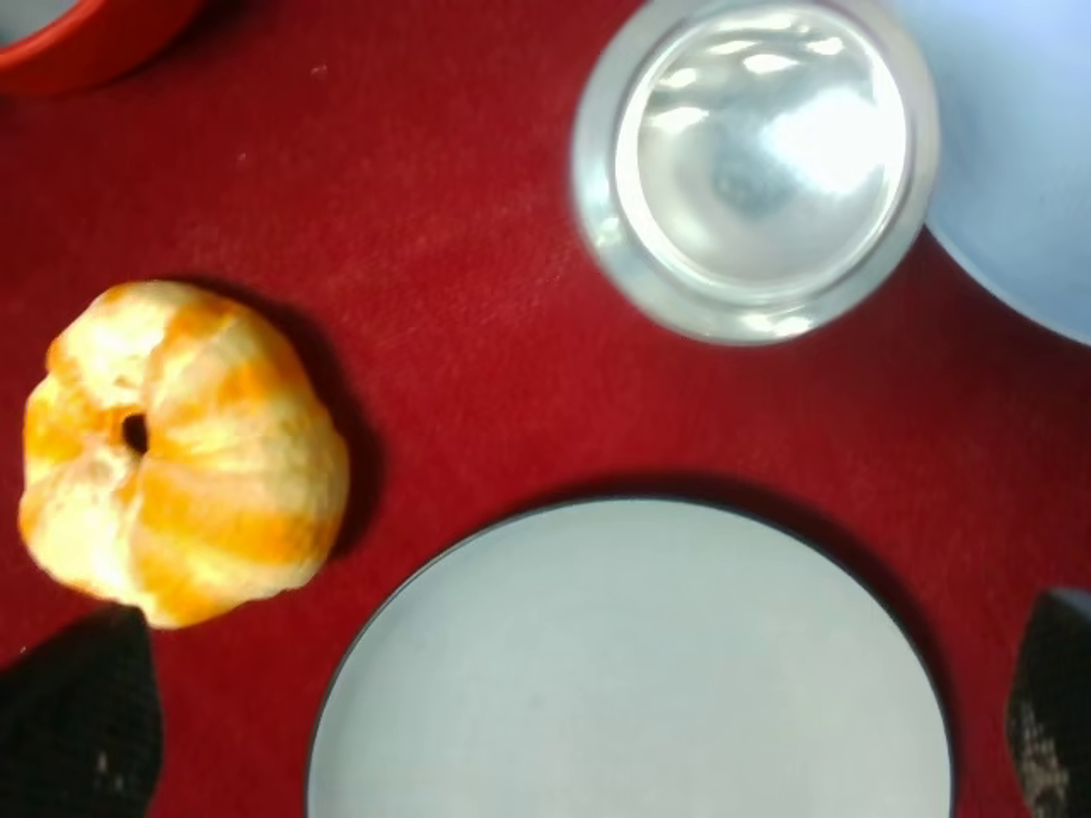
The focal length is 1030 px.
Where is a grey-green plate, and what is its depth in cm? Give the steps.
Location: (629, 673)
Opposite edges: (345, 656), (921, 656)
Size in the image = 921 − 345 = 576 px
Physical size ≈ 19.6 cm
Depth = focal length × physical size / size in the image = 1030 × 19.6 / 576 = 35.0 cm
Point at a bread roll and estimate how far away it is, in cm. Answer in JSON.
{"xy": [181, 450], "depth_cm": 31.7}
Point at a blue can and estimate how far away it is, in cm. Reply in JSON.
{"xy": [754, 161], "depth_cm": 18.0}
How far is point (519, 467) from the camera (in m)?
0.36
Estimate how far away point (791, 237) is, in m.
0.18
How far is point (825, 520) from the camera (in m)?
0.36
